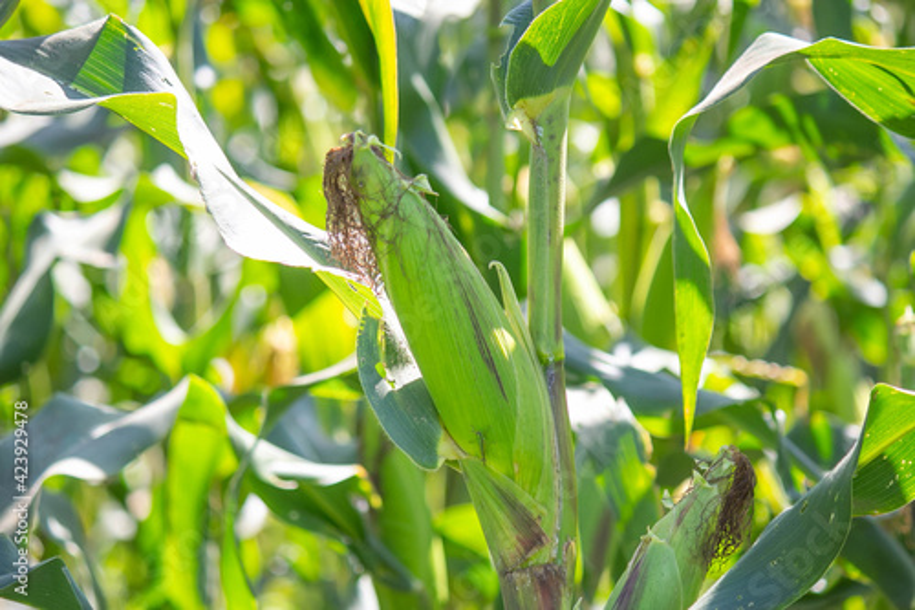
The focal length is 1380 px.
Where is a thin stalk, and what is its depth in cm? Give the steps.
Pixel: (551, 330)
Edges: (548, 107), (562, 605)
Size in pixels = sqrt((562 - 548)^2 + (605 - 107)^2) = 498 px
Actual size ≈ 26.9 cm
Depth = focal length * actual size / size in pixels = 1380 * 26.9 / 498 = 74.5 cm
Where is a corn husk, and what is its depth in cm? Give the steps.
Pixel: (452, 337)
Edges: (350, 136), (551, 528)
Size in pixels = sqrt((551 - 350)^2 + (528 - 136)^2) = 441 px
Actual size ≈ 22.6 cm
Depth = focal length * actual size / size in pixels = 1380 * 22.6 / 441 = 70.7 cm
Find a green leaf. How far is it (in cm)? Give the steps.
Pixel: (191, 491)
Edges: (180, 605), (202, 380)
Size in pixels = sqrt((202 - 180)^2 + (605 - 380)^2) = 226 px
Actual size ≈ 18.9 cm
Depth = focal length * actual size / size in pixels = 1380 * 18.9 / 226 = 115.4 cm
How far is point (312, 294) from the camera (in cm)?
115.4
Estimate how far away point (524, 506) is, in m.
0.716
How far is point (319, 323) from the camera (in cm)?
121.8
